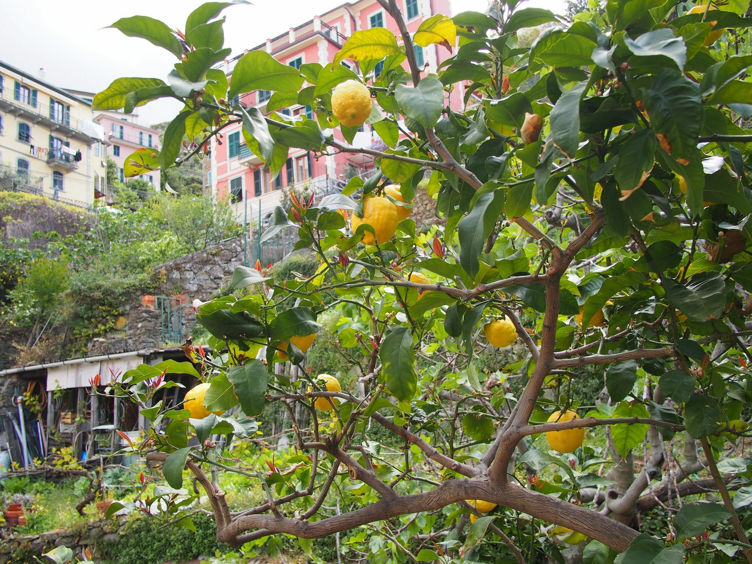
Query: How wide does the yellowing leaf at (368, 45) measure?
Result: 4.6cm
Query: How wide is the glossy dark green leaf at (675, 113) where the fingers would close on it?
Result: 5.8cm
Query: Longest visible extent of the yellowing leaf at (368, 45)?
Result: 10.0cm
